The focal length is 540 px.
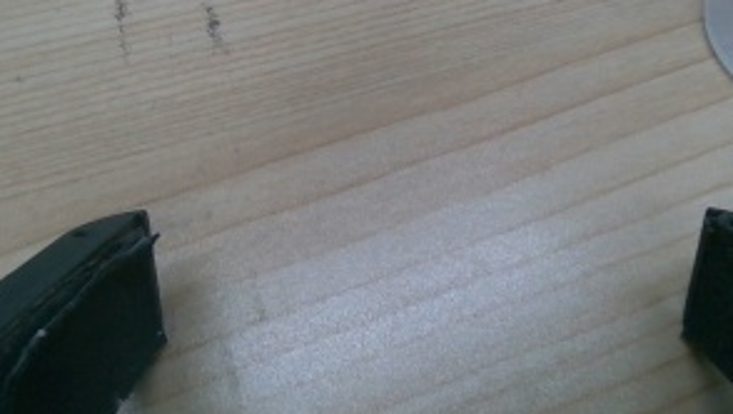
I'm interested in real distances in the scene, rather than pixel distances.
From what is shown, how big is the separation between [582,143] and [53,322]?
10.1cm

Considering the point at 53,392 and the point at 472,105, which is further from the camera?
the point at 472,105

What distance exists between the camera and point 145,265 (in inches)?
3.12

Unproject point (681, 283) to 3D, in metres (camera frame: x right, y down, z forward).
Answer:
(0.060, 0.014, 0.102)

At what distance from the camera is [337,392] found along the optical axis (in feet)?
0.306

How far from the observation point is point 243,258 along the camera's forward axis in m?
0.104

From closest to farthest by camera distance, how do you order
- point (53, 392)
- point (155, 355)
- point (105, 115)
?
point (53, 392) < point (155, 355) < point (105, 115)

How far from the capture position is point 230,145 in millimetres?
114

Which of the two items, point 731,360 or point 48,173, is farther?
point 48,173

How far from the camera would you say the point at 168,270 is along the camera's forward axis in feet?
0.337

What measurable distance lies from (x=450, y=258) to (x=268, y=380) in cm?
4.0

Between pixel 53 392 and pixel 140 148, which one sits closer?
pixel 53 392

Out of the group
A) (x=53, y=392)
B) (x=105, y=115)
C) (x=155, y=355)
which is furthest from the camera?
(x=105, y=115)

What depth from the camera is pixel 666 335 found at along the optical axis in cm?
9.8

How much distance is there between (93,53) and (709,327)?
0.443 ft

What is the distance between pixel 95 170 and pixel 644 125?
0.385 ft

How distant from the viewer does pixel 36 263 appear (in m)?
0.068

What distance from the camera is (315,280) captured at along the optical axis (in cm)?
10.2

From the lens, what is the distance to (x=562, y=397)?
0.093 m

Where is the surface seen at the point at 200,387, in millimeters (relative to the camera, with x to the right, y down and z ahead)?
(-29, 31, 94)

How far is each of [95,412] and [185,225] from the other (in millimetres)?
43

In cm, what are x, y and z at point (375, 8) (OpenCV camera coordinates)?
(0.2, -4.8, 13.0)

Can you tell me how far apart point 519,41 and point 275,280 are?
0.079 m
